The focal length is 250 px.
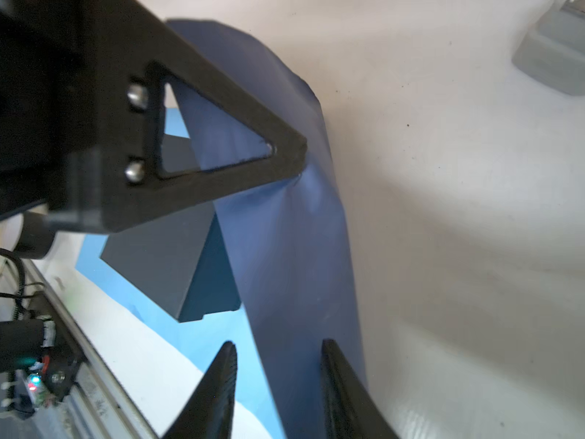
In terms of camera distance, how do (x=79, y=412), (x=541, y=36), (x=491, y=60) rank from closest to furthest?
(x=541, y=36) < (x=491, y=60) < (x=79, y=412)

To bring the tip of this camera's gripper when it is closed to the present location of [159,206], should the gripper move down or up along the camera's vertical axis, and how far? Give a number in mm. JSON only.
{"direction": "up", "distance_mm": 52}

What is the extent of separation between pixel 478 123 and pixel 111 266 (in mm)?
327

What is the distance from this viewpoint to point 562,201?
15.9cm

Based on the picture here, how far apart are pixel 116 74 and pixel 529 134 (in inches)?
9.24

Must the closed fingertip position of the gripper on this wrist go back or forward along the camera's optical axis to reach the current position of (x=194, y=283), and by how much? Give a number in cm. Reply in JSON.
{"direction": "forward", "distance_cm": 8.4}

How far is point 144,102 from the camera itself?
0.071 meters

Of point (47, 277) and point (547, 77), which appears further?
point (47, 277)

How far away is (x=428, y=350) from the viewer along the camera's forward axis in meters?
0.171

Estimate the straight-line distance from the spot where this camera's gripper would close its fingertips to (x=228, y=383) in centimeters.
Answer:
2.0

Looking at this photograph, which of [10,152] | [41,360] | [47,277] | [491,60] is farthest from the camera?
[47,277]

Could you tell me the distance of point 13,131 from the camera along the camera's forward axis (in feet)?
0.172

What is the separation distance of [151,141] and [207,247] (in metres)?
0.114

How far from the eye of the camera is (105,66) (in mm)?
61

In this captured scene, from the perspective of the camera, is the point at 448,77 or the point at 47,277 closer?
the point at 448,77

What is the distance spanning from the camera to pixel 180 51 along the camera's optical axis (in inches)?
2.82

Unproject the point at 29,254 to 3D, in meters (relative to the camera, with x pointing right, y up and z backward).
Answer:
(-0.484, -0.061, -0.424)

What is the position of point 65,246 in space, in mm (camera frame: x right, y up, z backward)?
(-411, -46, -421)

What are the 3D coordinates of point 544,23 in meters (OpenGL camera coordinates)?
(0.155, 0.114, -0.157)

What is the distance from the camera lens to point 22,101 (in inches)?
2.08

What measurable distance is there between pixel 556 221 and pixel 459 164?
6.2cm

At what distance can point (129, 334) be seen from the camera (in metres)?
0.299

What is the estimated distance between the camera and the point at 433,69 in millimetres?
209

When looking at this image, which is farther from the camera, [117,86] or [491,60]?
[491,60]

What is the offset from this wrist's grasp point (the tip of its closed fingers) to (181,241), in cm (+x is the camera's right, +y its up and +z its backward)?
(-8.1, 3.2, -9.3)

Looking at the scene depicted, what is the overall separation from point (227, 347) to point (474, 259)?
16.6cm
